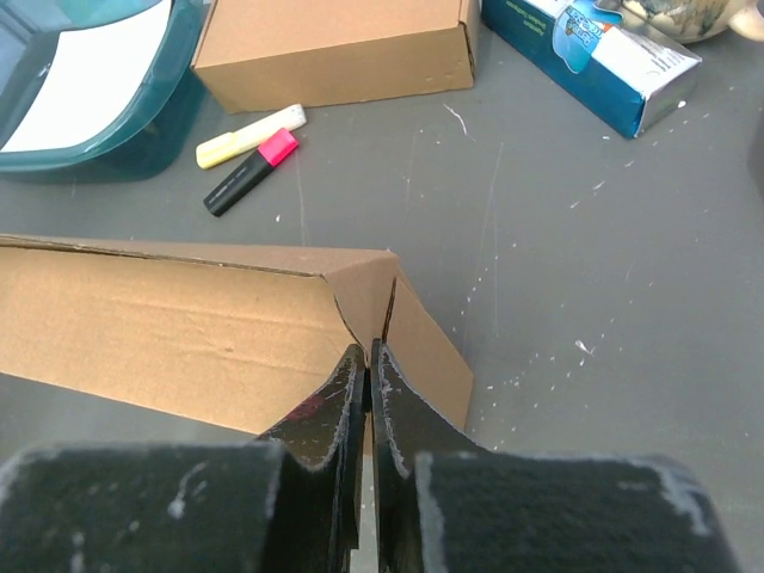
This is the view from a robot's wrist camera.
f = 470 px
Operator: Moving the paper box near (219, 334) the least distance sideways to touch a side border, which border, right or left, would it touch?
A. left B. right
Robot: A.
Operator: A hand reaching in from which edge of the photo is less likely to knock the paper box near (219, 334), left or right?
A. right B. left
Robot: A.
